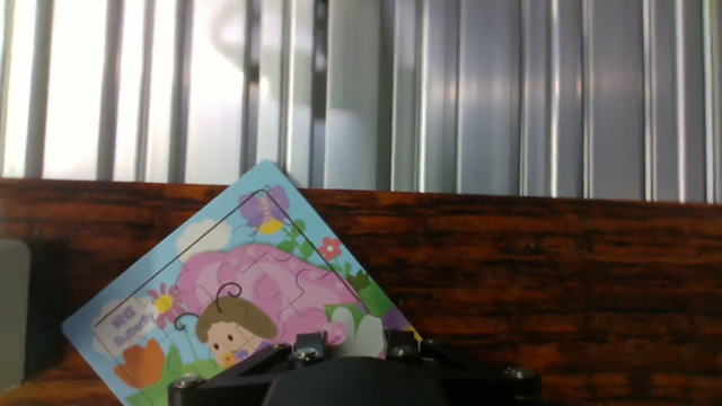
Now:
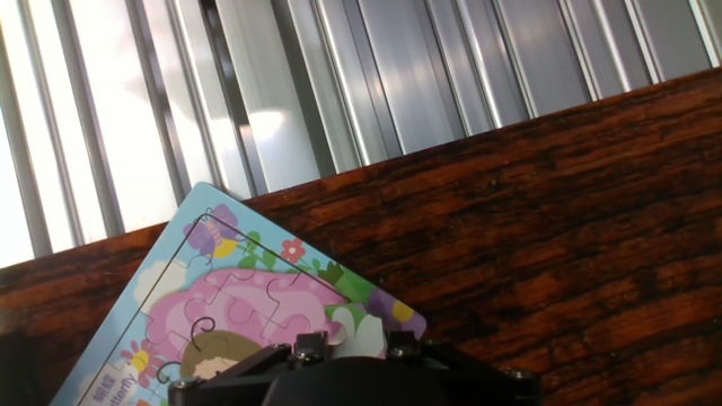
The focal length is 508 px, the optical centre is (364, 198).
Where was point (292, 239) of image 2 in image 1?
[333, 238]
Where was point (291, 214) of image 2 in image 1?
[338, 214]
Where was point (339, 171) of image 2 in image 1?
[393, 189]
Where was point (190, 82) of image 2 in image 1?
[284, 64]
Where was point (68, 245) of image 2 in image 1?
[129, 177]
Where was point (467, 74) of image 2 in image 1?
[540, 138]
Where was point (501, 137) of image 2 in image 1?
[553, 205]
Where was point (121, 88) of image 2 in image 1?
[221, 49]
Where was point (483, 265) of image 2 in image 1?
[497, 318]
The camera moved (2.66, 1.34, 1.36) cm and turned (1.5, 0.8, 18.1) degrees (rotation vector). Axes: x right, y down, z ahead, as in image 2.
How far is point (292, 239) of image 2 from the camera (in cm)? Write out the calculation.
Match in image 1: (333, 238)
Lens distortion: small
Corrected for the turn = (333, 238) rotated by (-1.5, -0.8, -18.1) degrees = (342, 260)
Shift in x = 342 - 292 = 50 px
Pixels from centre = 342 - 364 = -22 px
Depth = (focal length × move right - pixels from centre × move ahead) / shift = (508 × 2.66 - (-22) × 1.36) / 50 = (1351.28 - (-29.92)) / 50 = 1381.2 / 50 = 27.6 cm
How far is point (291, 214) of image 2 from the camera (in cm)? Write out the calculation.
Match in image 1: (338, 214)
Lens distortion: small
Corrected for the turn = (338, 214) rotated by (-1.5, -0.8, -18.1) degrees = (339, 236)
Shift in x = 339 - 291 = 48 px
Pixels from centre = 339 - 364 = -25 px
Depth = (focal length × move right - pixels from centre × move ahead) / shift = (508 × 2.66 - (-25) × 1.36) / 48 = (1351.28 - (-34)) / 48 = 1385.28 / 48 = 28.9 cm
